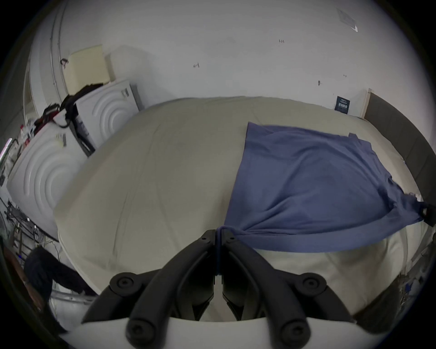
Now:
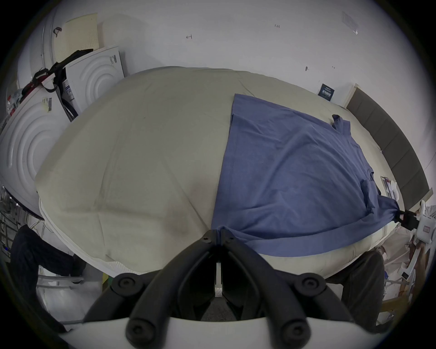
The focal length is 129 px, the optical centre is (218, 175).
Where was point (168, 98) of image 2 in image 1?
[177, 144]
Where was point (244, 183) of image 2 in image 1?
hidden
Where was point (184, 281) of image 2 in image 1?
on the gripper
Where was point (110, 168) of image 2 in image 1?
[121, 229]
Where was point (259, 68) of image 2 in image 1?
[271, 89]
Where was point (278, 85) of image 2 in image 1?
[293, 107]
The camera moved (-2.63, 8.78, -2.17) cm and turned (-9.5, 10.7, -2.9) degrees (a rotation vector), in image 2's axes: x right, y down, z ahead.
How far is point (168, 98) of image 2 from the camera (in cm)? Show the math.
Match in image 1: (177, 144)
Lens distortion: too large to triangulate
Depth by eye ~ 36.8 cm
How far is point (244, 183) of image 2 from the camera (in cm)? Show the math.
Match in image 1: hidden, so can't triangulate
Depth by eye ~ 21.2 cm
